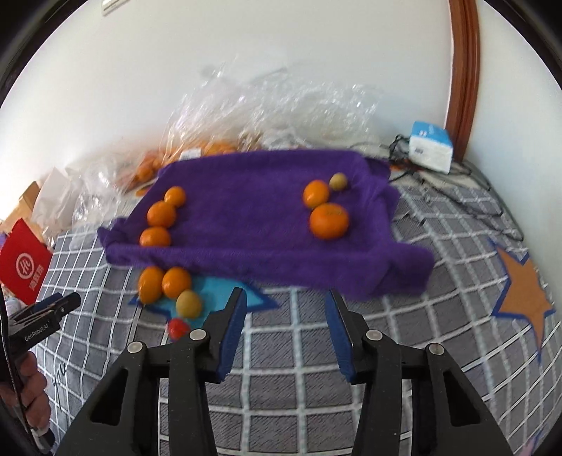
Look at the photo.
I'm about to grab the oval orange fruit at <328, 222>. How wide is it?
0.043 meters
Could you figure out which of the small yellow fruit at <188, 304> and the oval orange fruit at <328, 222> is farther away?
the oval orange fruit
